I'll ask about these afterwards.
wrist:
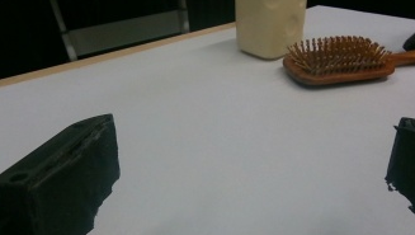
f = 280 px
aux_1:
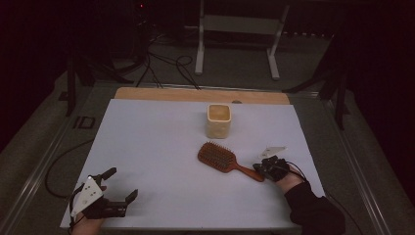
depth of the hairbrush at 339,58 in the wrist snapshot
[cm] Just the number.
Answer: 31.3
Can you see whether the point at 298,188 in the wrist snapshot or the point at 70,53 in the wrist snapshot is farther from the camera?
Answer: point at 70,53 in the wrist snapshot
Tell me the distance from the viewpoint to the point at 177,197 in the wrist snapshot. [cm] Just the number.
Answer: 19.8
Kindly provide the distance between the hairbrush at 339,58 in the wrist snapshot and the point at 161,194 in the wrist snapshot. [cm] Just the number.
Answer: 25.1
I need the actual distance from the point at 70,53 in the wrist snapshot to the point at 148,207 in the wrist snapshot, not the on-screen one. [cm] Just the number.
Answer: 166.6
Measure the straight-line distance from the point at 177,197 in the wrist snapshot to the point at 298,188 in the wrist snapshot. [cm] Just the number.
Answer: 8.7
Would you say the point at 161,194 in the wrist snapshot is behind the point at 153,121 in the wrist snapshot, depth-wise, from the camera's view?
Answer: Nope.
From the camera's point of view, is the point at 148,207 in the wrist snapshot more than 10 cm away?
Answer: Yep.
